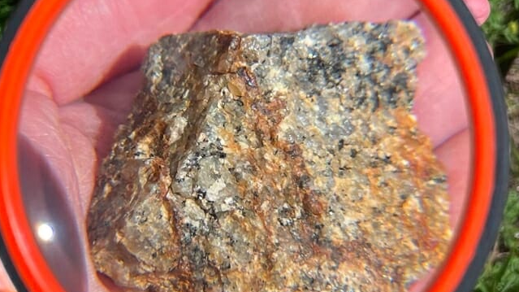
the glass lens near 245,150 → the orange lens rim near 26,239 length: 0.040 m
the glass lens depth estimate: 0.189 m
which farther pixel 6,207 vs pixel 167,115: pixel 167,115
